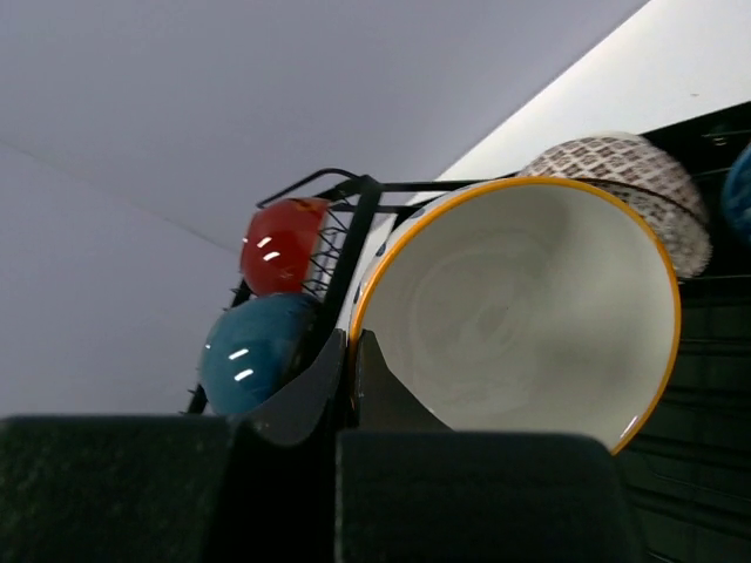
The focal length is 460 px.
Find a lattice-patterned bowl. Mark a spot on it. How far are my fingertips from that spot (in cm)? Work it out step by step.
Where the fingertips would meet: at (355, 339), depth ≈ 14.9 cm
Lattice-patterned bowl: at (635, 176), depth ≈ 20.8 cm
Ahead = object depth − fingertip depth = 20.8 − 14.9 = 5.9 cm
Right of the fingertips ≈ 12.6 cm
Down from the fingertips ≈ -6.7 cm
Distance = √(ahead² + right² + down²) = √(5.9² + 12.6² + (-6.7)²) = 15.4 cm
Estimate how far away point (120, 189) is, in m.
0.59
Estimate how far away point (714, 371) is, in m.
0.25
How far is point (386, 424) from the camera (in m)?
0.07
